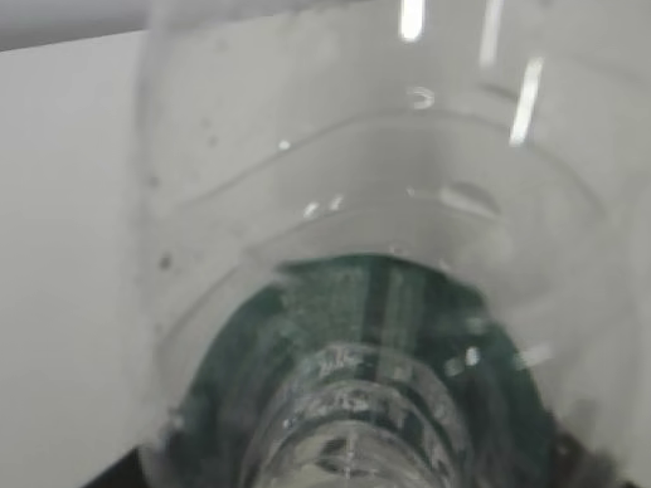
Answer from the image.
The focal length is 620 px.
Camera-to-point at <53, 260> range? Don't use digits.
Two hundred eighty-one millimetres

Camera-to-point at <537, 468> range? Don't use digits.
Eighty-one millimetres

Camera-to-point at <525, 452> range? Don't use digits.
Eighty-six millimetres

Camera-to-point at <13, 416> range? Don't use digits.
Two hundred forty-six millimetres

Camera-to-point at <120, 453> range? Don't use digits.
Two hundred twenty-nine millimetres

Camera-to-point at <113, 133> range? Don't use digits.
Three hundred fourteen millimetres

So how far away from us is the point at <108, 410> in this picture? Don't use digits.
Two hundred thirty-nine millimetres

